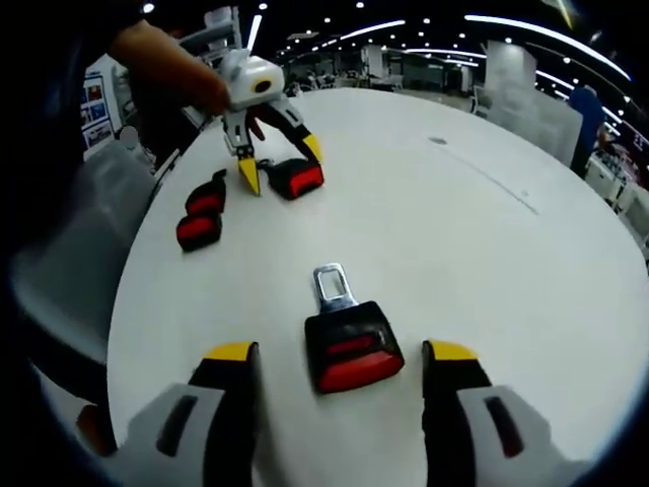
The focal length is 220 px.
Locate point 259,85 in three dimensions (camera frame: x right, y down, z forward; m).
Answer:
(-0.089, -0.200, 0.195)

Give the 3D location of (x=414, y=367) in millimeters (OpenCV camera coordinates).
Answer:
(52, 75, 113)

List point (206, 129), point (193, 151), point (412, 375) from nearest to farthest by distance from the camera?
point (412, 375)
point (193, 151)
point (206, 129)

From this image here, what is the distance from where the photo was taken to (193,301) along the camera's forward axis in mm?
158

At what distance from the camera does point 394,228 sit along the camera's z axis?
0.198 meters

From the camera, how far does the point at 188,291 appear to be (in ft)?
0.542

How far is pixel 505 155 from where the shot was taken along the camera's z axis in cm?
34.6

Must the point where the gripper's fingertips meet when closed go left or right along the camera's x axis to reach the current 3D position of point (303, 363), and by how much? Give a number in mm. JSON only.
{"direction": "left", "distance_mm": 22}

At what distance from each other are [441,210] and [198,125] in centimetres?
126.0

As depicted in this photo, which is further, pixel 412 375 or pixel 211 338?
pixel 211 338

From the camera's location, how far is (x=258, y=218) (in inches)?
8.96

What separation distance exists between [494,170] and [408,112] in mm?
441

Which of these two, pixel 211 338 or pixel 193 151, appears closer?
pixel 211 338

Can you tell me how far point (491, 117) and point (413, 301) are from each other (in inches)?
40.23

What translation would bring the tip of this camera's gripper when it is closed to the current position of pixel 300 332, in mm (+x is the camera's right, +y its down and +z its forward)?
(-25, -5, 11)

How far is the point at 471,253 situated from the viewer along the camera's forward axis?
0.555 feet

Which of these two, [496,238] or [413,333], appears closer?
[413,333]

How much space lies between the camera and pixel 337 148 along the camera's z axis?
0.350 metres

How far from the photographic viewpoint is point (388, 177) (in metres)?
0.267

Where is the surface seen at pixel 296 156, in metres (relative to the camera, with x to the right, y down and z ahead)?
(-0.061, -0.158, 0.340)

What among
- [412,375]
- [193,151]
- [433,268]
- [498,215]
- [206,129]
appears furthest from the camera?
[206,129]

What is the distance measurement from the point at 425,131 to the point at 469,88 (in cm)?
573.5

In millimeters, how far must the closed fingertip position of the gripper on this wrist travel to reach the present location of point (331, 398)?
34

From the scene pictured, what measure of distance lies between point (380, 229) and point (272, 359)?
0.478 ft

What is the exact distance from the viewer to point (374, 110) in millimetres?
609

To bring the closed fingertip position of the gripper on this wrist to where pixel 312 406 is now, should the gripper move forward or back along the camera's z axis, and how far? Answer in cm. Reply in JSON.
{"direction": "back", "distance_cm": 2.4}
